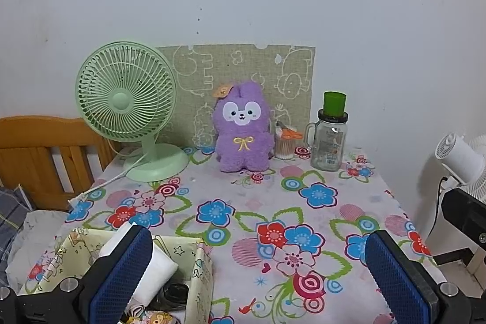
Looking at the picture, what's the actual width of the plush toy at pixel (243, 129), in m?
0.130 m.
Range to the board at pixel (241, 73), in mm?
689 mm.
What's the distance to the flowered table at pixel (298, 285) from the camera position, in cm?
36.0 cm.
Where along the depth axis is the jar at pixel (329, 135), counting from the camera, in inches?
24.3 in.
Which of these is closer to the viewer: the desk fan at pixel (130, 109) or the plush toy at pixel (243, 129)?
The desk fan.
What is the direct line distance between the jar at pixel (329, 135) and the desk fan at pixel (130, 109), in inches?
17.2 in.
